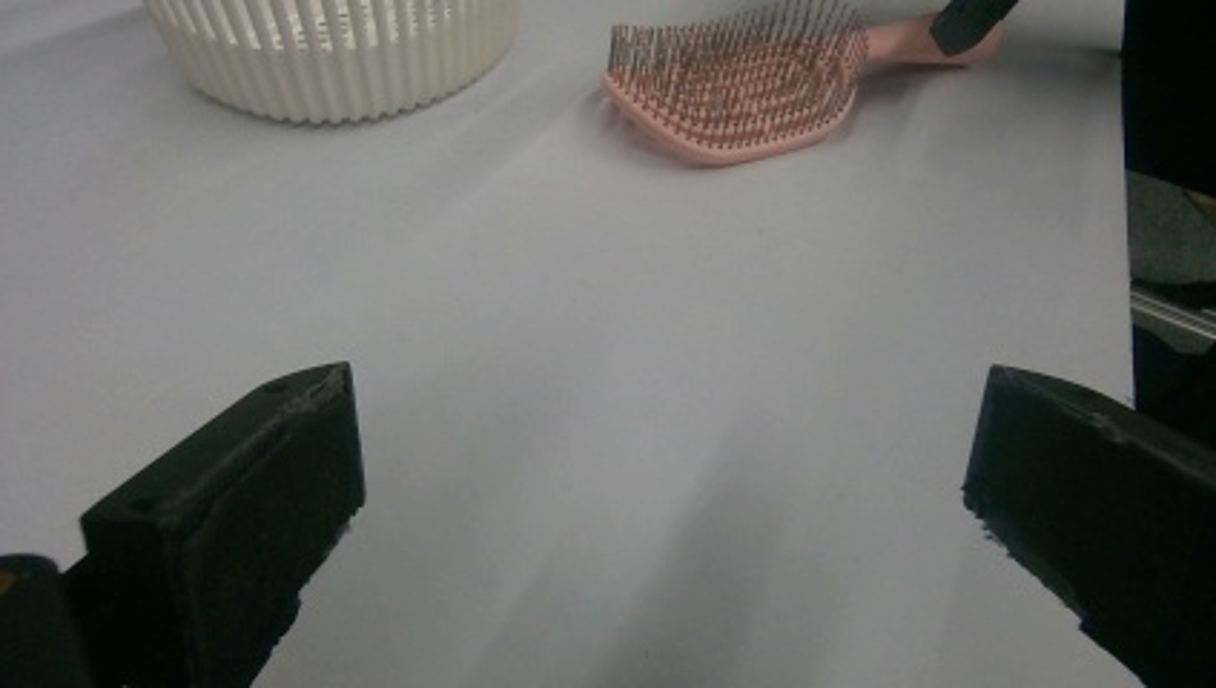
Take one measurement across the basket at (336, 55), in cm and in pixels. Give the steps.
Actual size ≈ 11.9 cm
Opposite edges: (179, 61), (497, 61)
Size in pixels = 497 - 179 = 318 px
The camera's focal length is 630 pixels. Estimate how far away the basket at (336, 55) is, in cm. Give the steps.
Distance from the camera = focal length * actual size / size in pixels = 630 * 11.9 / 318 = 23.6 cm
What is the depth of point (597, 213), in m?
0.228
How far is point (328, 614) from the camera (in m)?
0.136
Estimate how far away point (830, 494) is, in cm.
16.7
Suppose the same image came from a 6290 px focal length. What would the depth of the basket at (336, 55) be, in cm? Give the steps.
Distance from the camera = focal length * actual size / size in pixels = 6290 * 11.9 / 318 = 235.4 cm
